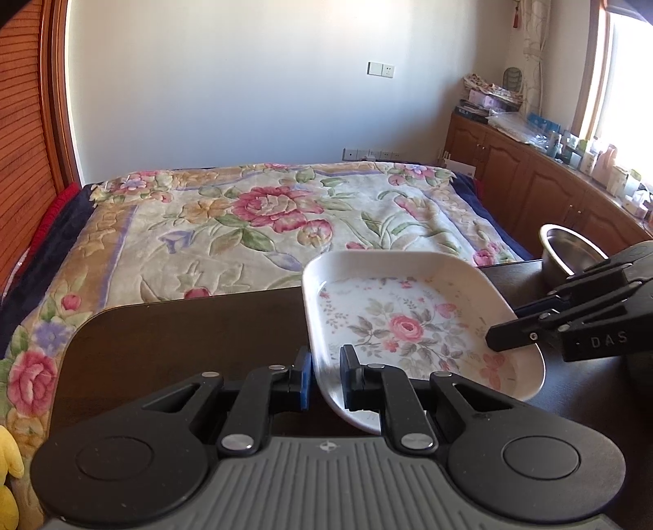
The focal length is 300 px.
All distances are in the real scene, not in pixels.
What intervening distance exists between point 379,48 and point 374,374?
1.97 m

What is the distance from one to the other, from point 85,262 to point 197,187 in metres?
0.49

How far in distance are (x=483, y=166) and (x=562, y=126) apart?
64.2cm

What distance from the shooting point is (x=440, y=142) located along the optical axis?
1.91 m

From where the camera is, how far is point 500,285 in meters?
0.25

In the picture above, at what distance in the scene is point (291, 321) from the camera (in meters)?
0.20

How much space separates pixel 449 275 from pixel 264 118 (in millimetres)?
1707

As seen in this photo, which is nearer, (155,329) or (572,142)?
(155,329)

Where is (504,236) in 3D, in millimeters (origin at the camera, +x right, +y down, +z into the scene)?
(623, -165, 944)

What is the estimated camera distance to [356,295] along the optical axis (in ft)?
0.71

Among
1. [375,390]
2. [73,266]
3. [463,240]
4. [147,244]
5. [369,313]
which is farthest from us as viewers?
[463,240]

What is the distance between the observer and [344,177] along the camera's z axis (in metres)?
1.06

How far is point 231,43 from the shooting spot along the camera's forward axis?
120.7 centimetres

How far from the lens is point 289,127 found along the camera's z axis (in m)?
1.64

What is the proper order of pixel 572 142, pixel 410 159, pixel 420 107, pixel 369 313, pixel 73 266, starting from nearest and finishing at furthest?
pixel 369 313 < pixel 73 266 < pixel 572 142 < pixel 420 107 < pixel 410 159

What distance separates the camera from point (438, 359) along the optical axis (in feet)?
0.58

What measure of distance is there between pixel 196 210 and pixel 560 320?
87.5 cm

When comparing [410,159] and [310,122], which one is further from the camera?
[410,159]

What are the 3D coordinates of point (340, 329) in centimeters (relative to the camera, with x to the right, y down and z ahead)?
(0.7, 2.9, 18.9)

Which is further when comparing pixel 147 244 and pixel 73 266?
pixel 147 244

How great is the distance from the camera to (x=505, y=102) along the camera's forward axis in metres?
1.46

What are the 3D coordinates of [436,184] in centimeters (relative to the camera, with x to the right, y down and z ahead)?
(42.3, -39.2, 111.1)

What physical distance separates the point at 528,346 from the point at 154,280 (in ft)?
2.10
